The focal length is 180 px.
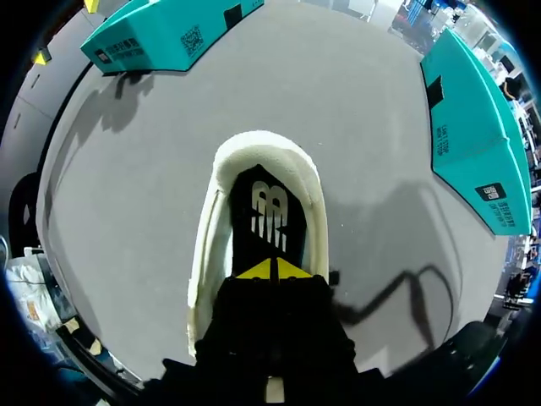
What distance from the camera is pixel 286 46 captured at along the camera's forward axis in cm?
21.4

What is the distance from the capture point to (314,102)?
0.647 feet

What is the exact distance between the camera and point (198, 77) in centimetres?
20.6

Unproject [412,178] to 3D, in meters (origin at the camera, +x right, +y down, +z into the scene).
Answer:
(0.180, -0.022, 0.184)

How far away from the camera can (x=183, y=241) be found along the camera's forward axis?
0.579 ft

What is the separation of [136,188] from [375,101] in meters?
0.35

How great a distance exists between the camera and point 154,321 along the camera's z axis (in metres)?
0.16

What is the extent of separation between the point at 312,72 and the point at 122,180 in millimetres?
309

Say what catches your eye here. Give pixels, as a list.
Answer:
- black insole (270, 212)

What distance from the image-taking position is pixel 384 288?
6.56 inches

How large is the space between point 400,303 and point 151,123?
0.42 meters

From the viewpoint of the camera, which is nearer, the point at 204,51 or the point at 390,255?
the point at 390,255

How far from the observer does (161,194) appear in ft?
0.60

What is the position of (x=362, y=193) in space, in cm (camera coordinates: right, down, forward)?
(9.7, -0.2, 18.2)

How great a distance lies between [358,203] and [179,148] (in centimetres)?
21.7

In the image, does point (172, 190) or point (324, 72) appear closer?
point (172, 190)

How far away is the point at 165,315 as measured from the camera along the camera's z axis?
0.16 m
